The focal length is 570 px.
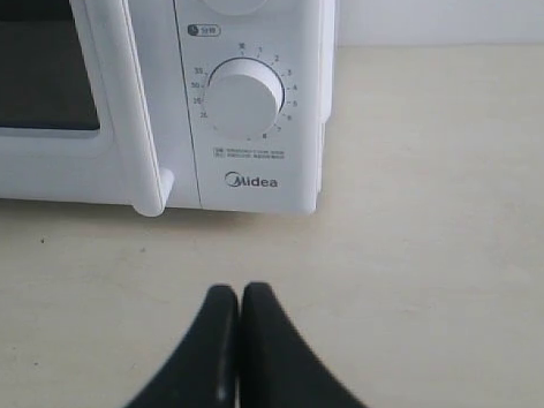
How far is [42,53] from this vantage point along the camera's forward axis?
340 mm

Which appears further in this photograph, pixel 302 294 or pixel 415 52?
pixel 415 52

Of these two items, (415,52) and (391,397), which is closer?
(391,397)

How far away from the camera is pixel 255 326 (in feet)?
0.320

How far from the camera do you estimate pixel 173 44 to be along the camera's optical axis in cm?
32.3

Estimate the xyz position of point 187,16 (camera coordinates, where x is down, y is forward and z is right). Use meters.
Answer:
(-0.104, 0.310, -0.047)

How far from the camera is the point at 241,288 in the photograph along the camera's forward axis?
14.37 inches

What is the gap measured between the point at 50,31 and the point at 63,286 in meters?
0.162

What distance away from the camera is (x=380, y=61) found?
0.625 metres

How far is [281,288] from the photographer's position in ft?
1.195

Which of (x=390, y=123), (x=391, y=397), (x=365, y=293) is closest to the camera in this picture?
(x=391, y=397)

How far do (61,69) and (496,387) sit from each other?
12.03 inches

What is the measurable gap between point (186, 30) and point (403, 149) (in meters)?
0.239

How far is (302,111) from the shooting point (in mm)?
343

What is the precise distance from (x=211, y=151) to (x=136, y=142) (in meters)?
0.052

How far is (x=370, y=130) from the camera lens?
20.21 inches

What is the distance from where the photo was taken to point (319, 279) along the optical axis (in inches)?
14.56

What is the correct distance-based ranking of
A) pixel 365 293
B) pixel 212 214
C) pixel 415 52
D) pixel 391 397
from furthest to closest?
1. pixel 415 52
2. pixel 212 214
3. pixel 365 293
4. pixel 391 397

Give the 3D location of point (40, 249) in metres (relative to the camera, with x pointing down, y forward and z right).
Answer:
(0.032, 0.398, -0.164)

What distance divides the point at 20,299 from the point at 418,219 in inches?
10.85

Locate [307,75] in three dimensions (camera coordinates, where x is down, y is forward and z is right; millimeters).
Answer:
(-75, 328, 20)
